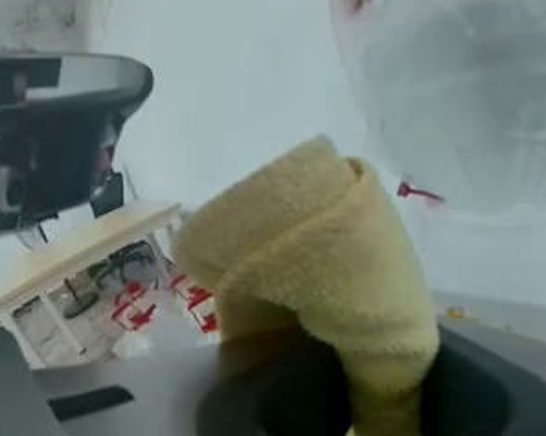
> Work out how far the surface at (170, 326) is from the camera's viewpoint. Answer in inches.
~42.4 inches.
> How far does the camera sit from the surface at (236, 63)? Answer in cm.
~74.0 centimetres.
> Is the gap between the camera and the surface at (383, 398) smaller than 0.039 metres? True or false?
False.
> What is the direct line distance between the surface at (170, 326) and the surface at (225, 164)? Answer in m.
~0.622 metres.
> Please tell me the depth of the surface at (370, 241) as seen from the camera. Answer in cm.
~7.3 centimetres.
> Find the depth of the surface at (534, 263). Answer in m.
~0.333 metres.
